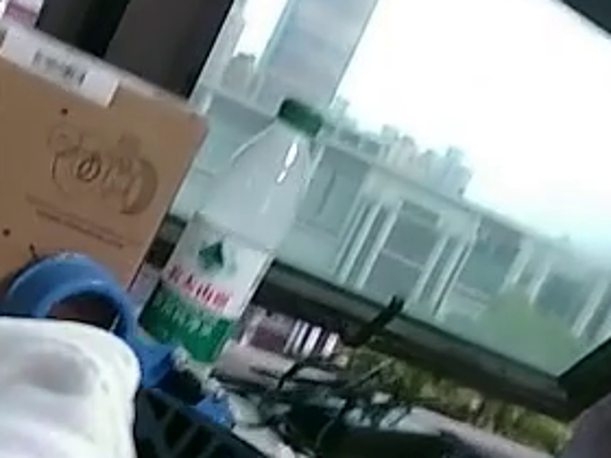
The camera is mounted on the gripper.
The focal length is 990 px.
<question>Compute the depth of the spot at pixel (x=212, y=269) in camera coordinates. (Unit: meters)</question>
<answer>The depth is 0.611 m.</answer>
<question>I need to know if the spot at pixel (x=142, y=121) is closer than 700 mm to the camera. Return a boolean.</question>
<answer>true</answer>
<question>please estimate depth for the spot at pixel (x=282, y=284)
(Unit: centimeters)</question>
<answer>I'd say 81.6 cm.</answer>
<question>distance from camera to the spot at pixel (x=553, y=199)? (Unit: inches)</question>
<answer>I'd say 38.0 in.</answer>
